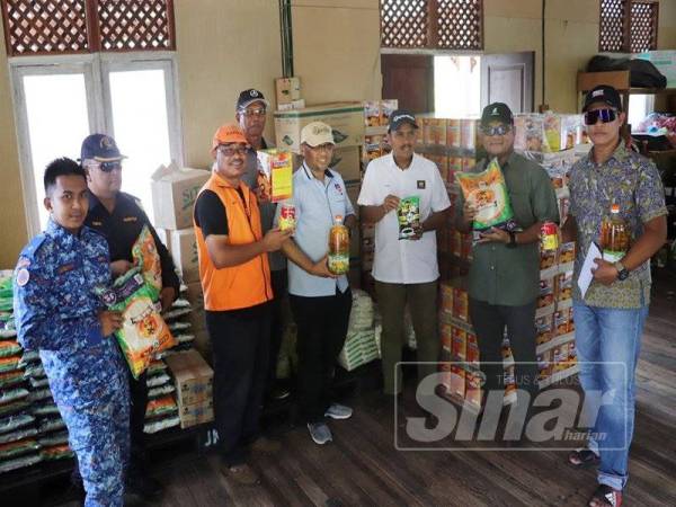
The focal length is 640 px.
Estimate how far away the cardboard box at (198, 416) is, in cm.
322.5
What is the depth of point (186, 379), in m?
3.219
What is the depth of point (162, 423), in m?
3.143
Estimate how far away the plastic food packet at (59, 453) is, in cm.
292.2
